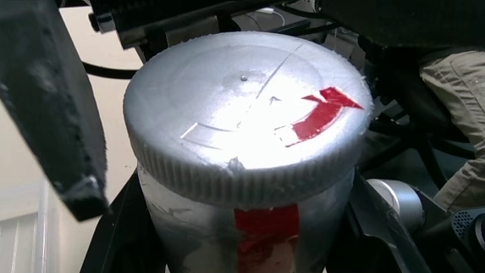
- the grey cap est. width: 5.5 cm
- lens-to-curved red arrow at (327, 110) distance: 7.5 cm
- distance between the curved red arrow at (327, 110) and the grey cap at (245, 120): 1.9 cm
